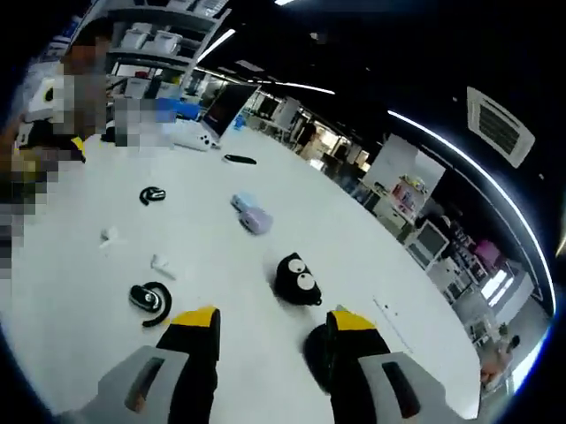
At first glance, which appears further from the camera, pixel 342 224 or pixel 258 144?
pixel 258 144

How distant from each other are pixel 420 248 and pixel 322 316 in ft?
7.72

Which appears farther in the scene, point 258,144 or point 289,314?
point 258,144

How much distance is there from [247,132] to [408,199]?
3.13 meters

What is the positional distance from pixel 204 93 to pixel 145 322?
21.398 feet

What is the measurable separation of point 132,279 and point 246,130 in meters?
1.33

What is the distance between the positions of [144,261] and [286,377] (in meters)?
0.19

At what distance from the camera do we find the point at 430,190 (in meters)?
2.56

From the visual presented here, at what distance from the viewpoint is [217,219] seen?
283mm

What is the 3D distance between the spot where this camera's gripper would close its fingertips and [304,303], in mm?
92

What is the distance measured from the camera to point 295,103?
5.14 m

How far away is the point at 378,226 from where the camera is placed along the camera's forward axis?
0.78 meters

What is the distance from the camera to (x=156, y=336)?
0.11 metres

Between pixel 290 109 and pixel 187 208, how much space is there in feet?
20.38

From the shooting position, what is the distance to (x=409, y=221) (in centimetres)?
219.7

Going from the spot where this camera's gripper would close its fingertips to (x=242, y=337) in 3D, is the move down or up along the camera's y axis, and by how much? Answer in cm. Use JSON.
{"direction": "down", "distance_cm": 5.5}

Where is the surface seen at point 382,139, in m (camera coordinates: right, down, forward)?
(3.000, -2.394, 4.257)

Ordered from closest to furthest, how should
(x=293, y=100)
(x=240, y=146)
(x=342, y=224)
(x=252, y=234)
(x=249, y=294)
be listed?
(x=249, y=294), (x=252, y=234), (x=342, y=224), (x=240, y=146), (x=293, y=100)

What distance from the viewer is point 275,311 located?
19.8 cm

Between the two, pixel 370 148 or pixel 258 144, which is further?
pixel 370 148

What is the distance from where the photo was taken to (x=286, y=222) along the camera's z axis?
1.254 feet

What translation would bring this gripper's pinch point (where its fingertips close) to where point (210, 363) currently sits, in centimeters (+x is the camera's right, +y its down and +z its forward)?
(-3.8, 0.1, -7.1)

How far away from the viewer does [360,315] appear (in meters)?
0.25

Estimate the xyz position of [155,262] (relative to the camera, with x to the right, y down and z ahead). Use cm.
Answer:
(-12.8, 4.1, 16.5)

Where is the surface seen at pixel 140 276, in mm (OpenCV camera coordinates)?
(-137, 54, 147)

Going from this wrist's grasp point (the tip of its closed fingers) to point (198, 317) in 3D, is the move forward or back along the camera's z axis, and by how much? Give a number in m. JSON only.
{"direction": "back", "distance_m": 0.044}

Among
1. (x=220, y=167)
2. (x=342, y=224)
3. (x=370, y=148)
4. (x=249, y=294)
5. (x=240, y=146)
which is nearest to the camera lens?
(x=249, y=294)
